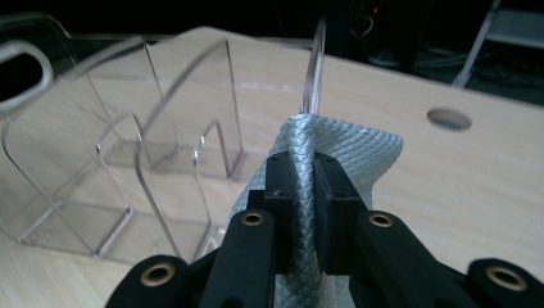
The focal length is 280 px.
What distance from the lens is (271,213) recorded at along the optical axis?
0.073 meters

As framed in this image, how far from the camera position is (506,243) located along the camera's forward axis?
8.51 inches

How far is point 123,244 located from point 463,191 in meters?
0.306

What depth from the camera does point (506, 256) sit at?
8.22 inches

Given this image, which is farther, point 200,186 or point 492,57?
point 492,57

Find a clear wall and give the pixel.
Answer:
(313,63)

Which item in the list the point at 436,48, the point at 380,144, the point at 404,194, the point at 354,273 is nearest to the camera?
the point at 354,273

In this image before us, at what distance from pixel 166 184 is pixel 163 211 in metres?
0.034

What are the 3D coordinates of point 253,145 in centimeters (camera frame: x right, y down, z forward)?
(-2.1, -0.9, 32.2)

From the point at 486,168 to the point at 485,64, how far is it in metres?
2.007

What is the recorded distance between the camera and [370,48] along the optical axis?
185.8 centimetres

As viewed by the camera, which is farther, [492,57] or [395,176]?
[492,57]

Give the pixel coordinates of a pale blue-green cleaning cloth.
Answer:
(303, 162)

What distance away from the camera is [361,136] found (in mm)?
108

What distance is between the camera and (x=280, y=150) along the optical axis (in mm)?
111

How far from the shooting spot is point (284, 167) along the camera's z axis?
0.090 meters

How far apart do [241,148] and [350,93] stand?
185mm

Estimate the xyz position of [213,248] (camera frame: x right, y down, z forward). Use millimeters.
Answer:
(-47, 77, 227)

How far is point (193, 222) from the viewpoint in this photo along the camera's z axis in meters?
0.247
